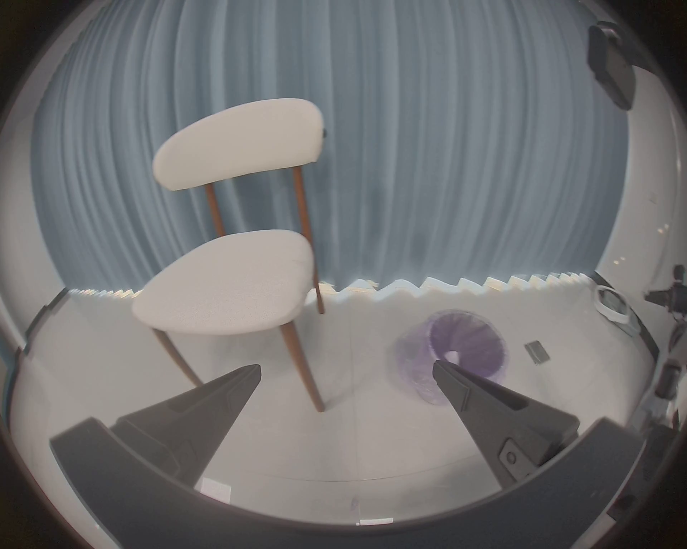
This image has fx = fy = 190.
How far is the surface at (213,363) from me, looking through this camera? Around 60.8 cm
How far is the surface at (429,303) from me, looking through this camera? Around 86.9 cm
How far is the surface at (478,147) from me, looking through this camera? Around 55.0 cm
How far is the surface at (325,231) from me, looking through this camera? Around 76.7 cm
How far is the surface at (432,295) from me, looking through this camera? Around 91.7 cm
